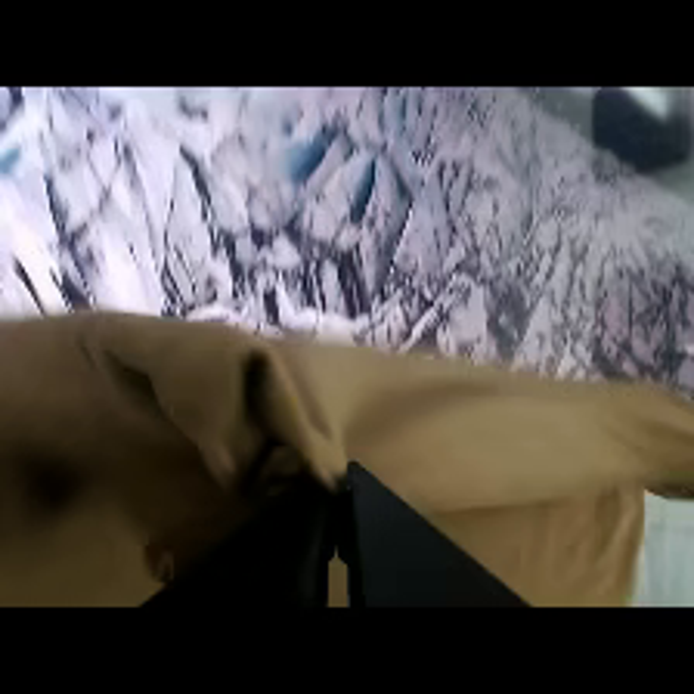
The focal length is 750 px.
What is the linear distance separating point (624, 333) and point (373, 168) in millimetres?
341

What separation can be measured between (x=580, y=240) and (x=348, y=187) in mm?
280

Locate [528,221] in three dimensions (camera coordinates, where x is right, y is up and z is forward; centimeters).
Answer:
(16.2, 11.0, 59.1)

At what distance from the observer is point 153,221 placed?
362 mm

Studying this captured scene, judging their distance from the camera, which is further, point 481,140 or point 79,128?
point 481,140

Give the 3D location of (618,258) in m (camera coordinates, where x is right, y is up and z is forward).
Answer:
(0.272, 0.094, 0.689)

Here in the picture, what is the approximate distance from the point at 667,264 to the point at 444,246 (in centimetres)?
36.7

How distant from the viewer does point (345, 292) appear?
17.55 inches

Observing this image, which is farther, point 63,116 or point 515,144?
point 515,144

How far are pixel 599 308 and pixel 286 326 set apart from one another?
36.3 cm

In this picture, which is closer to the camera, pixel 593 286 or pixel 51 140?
pixel 51 140

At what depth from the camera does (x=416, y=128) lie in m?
0.509

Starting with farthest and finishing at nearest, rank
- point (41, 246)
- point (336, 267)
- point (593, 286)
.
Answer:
point (593, 286) → point (336, 267) → point (41, 246)

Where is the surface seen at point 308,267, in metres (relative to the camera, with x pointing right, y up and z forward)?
(-0.009, 0.053, 0.427)

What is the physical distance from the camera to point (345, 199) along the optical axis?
0.454 meters

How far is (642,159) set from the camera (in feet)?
2.424

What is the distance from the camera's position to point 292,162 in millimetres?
429

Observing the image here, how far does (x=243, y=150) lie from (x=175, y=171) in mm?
48

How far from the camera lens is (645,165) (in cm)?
74.5

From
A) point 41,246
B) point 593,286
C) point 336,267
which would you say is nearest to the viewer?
point 41,246

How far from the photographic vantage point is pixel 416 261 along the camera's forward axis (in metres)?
0.494

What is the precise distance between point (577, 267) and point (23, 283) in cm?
47.5

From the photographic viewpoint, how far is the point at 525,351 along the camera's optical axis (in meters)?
0.575
